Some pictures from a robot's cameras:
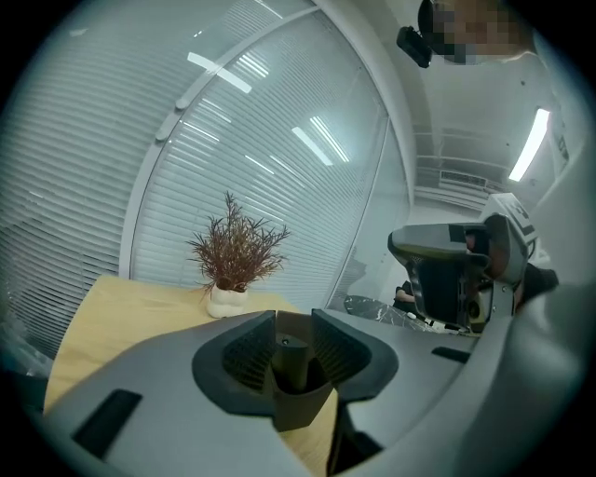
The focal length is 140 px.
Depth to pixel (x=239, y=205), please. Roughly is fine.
About 42 centimetres.
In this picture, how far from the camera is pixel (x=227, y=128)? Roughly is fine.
About 33 centimetres.
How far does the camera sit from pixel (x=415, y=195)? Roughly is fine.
About 254 centimetres.
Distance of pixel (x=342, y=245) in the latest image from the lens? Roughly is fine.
About 92 centimetres.
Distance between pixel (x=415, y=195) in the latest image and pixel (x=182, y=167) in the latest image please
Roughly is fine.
About 379 centimetres.
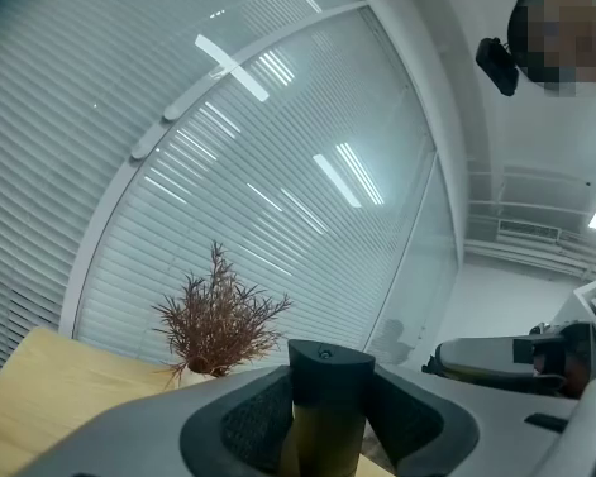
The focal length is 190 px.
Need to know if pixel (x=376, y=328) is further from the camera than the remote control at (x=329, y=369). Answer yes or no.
Yes.
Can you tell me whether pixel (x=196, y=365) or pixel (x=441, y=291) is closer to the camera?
Pixel (x=196, y=365).
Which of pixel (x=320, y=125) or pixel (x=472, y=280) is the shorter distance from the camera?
Pixel (x=320, y=125).
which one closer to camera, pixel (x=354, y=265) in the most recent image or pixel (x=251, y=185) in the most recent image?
Pixel (x=251, y=185) in the most recent image.
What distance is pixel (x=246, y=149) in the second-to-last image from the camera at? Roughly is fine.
About 39 centimetres.
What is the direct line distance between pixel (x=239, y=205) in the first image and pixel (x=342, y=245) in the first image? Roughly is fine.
About 72 centimetres.
